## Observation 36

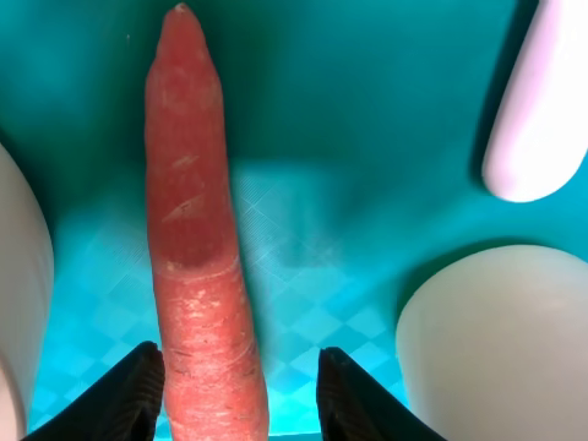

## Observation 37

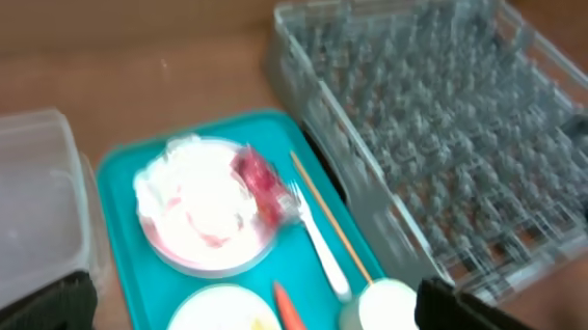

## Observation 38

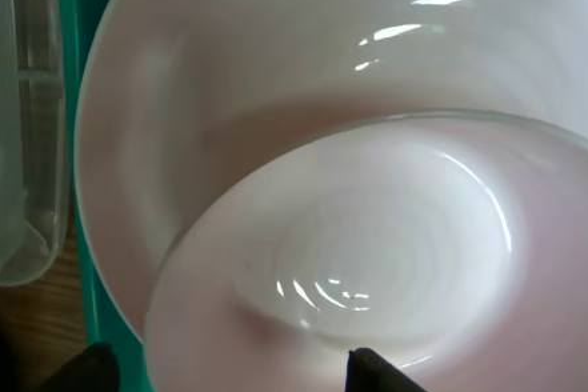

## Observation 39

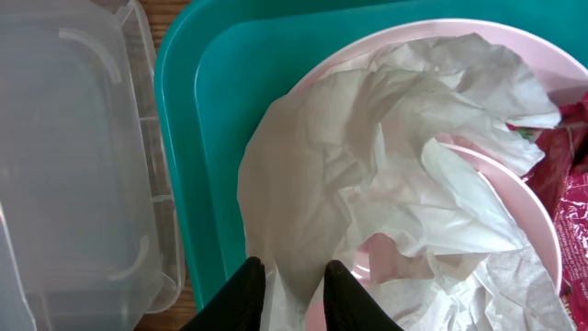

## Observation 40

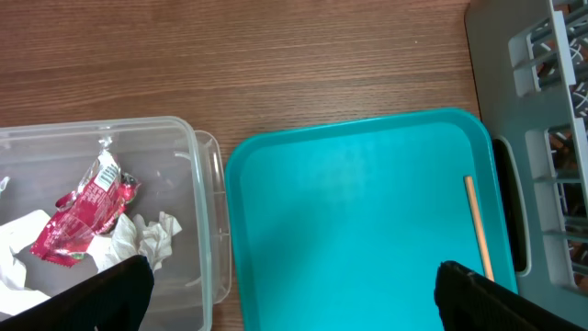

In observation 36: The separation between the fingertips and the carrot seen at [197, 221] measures 3.7 centimetres.
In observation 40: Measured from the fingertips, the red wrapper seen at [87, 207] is 29.1 centimetres away.
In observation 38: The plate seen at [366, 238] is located 6.4 centimetres from the end effector's fingertips.
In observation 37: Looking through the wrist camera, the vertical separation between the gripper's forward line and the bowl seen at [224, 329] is 25.0 centimetres down.
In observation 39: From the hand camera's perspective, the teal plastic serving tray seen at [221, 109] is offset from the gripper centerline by 2.7 centimetres up.
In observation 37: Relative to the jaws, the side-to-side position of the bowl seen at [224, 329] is 3.4 centimetres left.
